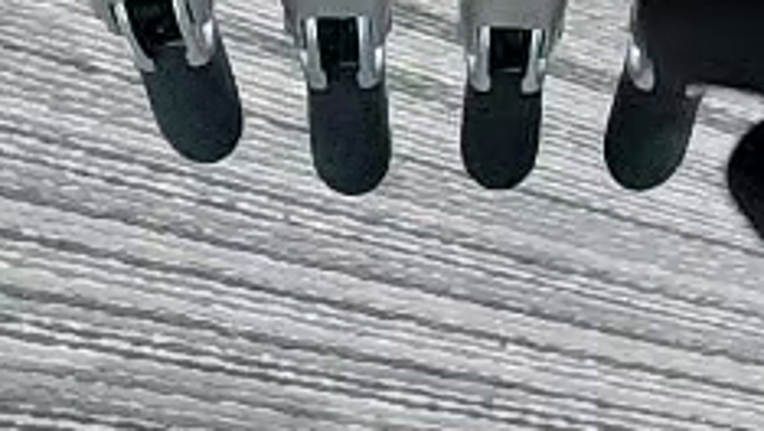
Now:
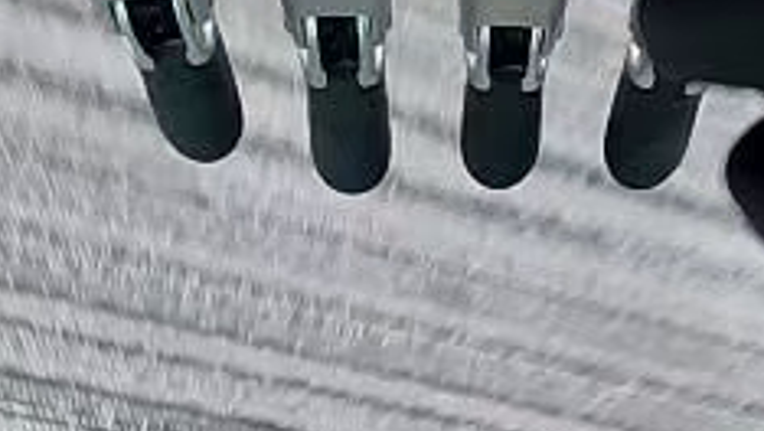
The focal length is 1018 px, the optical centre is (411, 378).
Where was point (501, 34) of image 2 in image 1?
on the gripper
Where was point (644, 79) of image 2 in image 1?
on the gripper
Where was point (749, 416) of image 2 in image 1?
[704, 303]
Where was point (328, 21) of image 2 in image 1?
on the gripper
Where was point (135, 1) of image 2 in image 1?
on the gripper
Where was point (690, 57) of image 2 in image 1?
on the gripper
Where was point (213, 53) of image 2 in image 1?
on the gripper
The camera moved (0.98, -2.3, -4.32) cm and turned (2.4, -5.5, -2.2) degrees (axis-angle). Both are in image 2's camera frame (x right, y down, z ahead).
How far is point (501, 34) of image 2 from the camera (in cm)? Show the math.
Match in image 1: it moves with the camera, so can't triangulate
Depth: about 16.5 cm
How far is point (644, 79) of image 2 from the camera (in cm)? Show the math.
Match in image 1: it moves with the camera, so can't triangulate
Depth: about 17.2 cm
